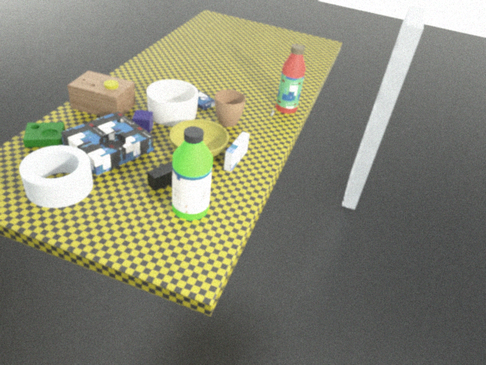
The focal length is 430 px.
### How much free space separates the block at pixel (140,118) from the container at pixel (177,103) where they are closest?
roughly 0.012 metres

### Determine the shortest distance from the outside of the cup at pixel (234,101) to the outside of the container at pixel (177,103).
roughly 0.039 metres

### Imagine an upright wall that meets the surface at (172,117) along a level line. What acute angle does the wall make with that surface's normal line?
roughly 87 deg

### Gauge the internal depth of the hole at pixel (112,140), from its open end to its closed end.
roughly 0.015 metres

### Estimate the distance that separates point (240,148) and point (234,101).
roughly 0.176 metres

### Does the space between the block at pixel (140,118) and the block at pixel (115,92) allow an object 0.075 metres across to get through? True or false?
false

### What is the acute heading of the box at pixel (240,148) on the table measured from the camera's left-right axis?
roughly 66 deg

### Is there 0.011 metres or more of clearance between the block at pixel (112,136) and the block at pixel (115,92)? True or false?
true

